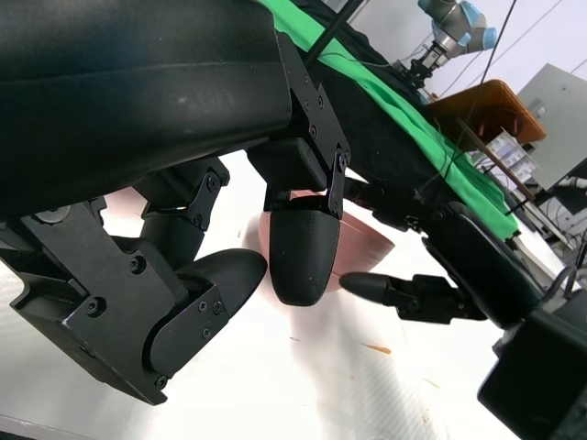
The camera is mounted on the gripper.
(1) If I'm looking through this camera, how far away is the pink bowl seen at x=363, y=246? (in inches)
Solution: about 11.5 in
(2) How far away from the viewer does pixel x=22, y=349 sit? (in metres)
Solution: about 0.176 m
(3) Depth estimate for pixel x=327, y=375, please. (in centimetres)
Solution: about 29.7 cm
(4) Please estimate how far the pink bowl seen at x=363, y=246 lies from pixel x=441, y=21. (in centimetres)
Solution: about 116.6 cm
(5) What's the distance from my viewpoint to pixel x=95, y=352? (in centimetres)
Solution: about 7.9 cm
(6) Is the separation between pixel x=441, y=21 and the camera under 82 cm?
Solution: no
